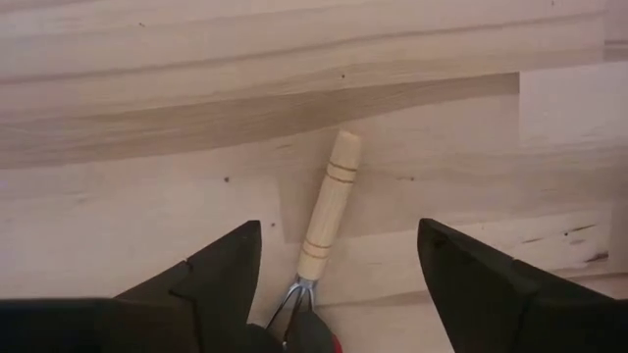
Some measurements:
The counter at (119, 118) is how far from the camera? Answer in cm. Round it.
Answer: 19cm
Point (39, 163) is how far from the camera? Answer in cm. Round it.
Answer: 19cm
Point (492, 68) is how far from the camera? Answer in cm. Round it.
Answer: 19cm
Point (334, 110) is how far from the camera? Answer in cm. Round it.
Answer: 19cm
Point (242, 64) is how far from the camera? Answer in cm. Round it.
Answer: 18cm
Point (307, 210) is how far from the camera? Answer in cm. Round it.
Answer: 20cm
